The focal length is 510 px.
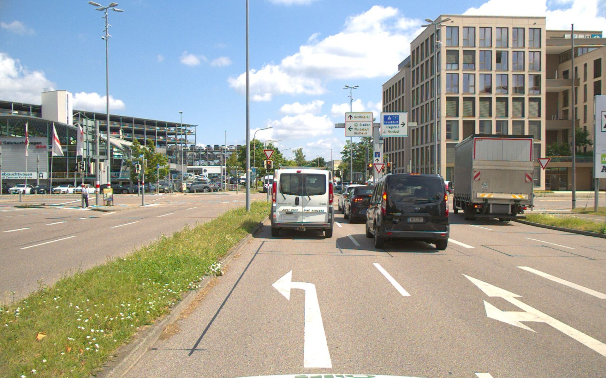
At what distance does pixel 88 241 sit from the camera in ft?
47.2

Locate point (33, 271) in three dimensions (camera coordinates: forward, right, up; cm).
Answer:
(925, -497, -147)

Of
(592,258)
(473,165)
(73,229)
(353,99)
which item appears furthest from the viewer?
(353,99)

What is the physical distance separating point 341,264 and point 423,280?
198cm

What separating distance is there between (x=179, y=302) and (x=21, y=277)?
4.15 m

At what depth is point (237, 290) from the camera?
7.47 m

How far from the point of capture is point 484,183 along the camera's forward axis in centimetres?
2218

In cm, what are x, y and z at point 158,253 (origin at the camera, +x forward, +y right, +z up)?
(947, -277, -119)

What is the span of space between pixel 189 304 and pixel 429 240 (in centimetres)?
812

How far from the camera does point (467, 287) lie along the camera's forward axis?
26.1ft

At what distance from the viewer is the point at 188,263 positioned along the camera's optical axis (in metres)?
8.11

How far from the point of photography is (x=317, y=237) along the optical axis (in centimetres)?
1524

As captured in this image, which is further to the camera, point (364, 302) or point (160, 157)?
point (160, 157)

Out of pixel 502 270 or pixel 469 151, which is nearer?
pixel 502 270

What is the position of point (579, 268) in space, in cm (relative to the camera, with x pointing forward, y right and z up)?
(1000, 533, -155)

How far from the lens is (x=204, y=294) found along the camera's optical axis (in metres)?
7.04

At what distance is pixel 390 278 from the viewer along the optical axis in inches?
339

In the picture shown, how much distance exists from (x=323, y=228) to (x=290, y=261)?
5137 millimetres

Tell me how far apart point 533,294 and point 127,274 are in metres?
5.83

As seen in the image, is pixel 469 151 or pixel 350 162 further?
pixel 350 162

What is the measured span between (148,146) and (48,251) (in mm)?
56503

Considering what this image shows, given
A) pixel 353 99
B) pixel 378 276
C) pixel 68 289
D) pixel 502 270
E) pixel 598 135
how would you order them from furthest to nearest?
pixel 353 99, pixel 598 135, pixel 502 270, pixel 378 276, pixel 68 289

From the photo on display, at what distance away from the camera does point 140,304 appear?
5.59 m
